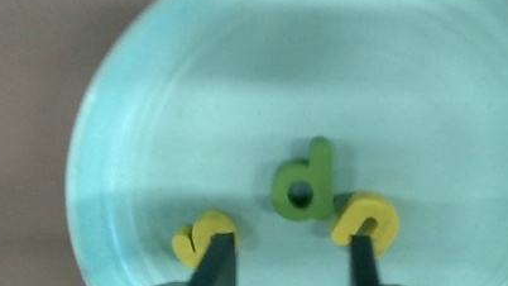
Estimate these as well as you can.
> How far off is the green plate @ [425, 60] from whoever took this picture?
about 0.187 m
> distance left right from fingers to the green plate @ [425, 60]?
right 0.049 m
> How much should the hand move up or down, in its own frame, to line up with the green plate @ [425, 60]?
up 0.067 m
